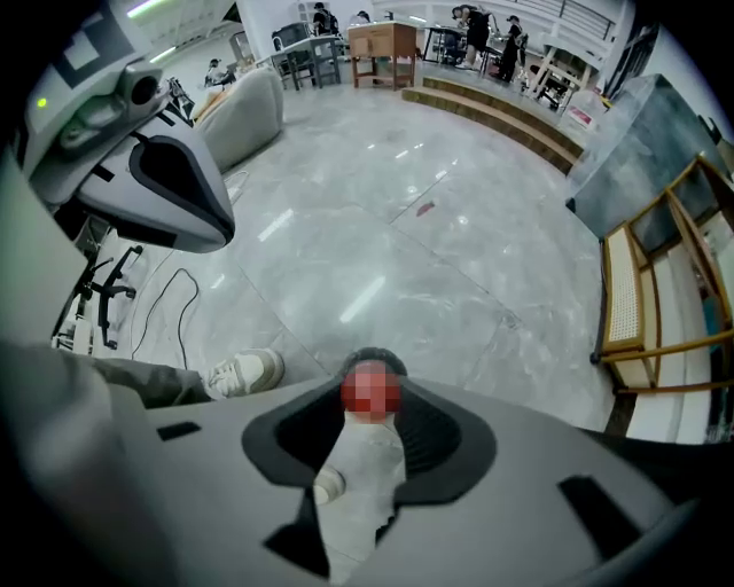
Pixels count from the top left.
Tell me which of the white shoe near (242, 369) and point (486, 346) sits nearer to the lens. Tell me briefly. The white shoe near (242, 369) is the nearer one.
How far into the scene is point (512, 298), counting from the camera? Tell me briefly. Point (512, 298) sits about 41.1 centimetres away.
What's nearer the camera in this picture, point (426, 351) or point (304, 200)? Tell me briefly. Point (426, 351), it seems.
